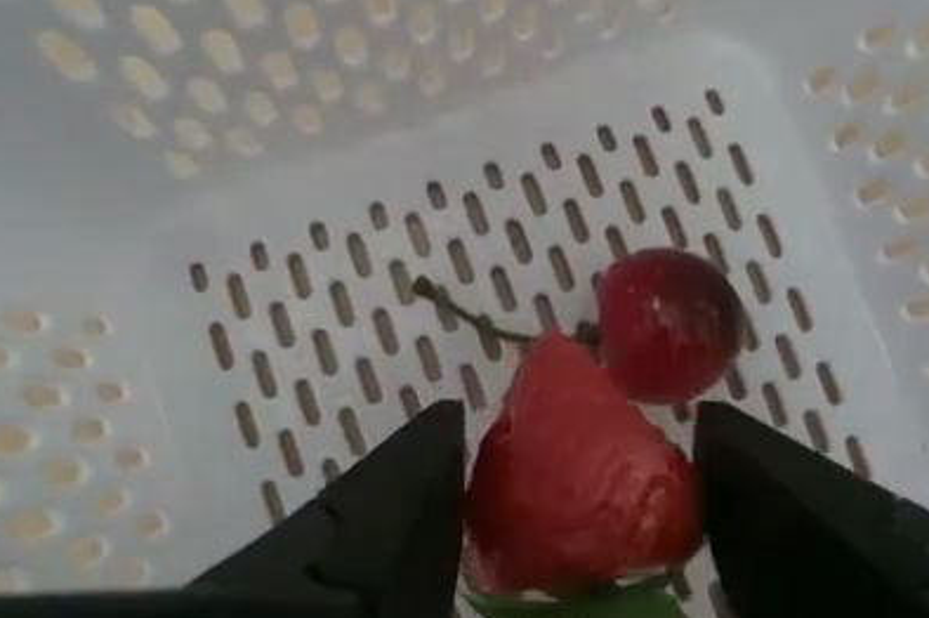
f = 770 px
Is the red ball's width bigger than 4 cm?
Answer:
no
